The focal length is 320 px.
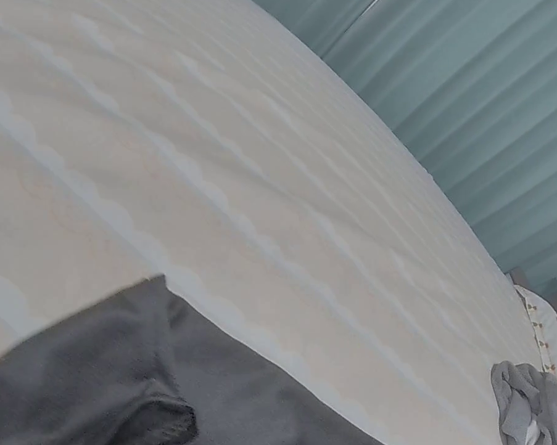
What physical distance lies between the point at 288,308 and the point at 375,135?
27.94 inches

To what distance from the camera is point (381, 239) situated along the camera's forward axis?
1.313ft

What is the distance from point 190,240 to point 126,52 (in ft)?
0.785

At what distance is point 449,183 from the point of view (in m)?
1.367

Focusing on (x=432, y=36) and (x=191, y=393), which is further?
(x=432, y=36)

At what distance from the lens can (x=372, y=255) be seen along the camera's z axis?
0.355 metres

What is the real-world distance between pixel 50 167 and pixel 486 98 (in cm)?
148.4

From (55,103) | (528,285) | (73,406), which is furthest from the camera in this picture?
(528,285)

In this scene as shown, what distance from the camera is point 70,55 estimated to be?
9.81 inches

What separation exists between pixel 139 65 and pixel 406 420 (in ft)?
1.354

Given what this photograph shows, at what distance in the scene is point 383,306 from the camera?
30.3cm

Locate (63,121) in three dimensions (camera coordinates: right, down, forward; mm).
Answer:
(-144, -75, 198)

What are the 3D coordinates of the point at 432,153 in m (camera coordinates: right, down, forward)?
(0.660, -0.325, 1.343)

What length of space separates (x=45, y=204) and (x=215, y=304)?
11.1 centimetres

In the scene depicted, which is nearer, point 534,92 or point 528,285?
point 534,92

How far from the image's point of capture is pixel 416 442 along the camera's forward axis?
0.208 m

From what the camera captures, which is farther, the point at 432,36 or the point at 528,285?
the point at 528,285

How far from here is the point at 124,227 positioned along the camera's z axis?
178 millimetres

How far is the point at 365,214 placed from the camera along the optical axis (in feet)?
1.369

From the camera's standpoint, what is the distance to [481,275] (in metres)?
0.747

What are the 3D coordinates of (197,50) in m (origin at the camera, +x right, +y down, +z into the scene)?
(-0.107, -0.235, 0.420)

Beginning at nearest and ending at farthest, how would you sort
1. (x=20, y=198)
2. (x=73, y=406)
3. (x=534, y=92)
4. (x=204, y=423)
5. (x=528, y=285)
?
1. (x=73, y=406)
2. (x=204, y=423)
3. (x=20, y=198)
4. (x=534, y=92)
5. (x=528, y=285)

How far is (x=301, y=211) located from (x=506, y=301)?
0.871m
